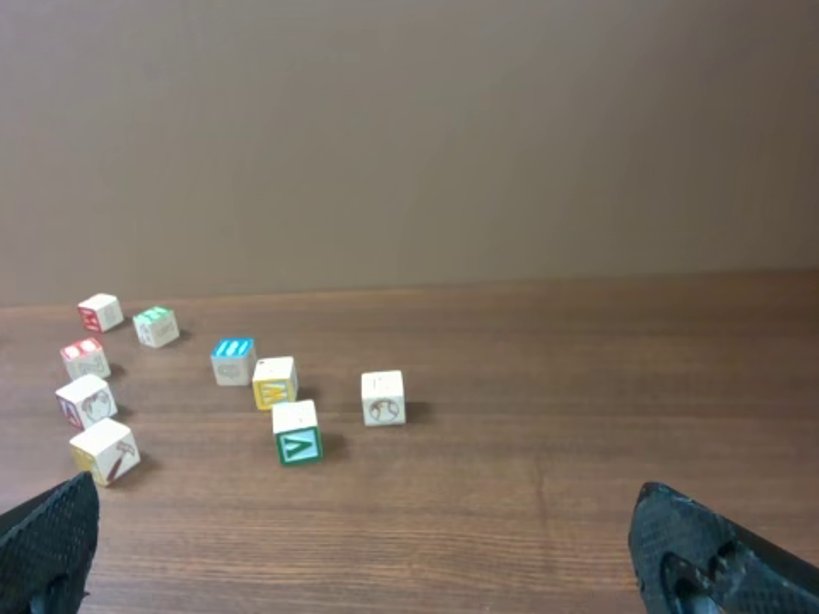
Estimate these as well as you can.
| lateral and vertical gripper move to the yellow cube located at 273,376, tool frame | 7cm left and 16cm down |
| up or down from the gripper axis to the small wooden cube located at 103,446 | Down |
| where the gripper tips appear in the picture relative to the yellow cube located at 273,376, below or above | Below |
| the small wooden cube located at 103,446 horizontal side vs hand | Left |
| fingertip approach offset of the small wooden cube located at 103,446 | 22cm |
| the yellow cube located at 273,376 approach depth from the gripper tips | 29cm |
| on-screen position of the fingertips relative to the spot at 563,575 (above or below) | Above |
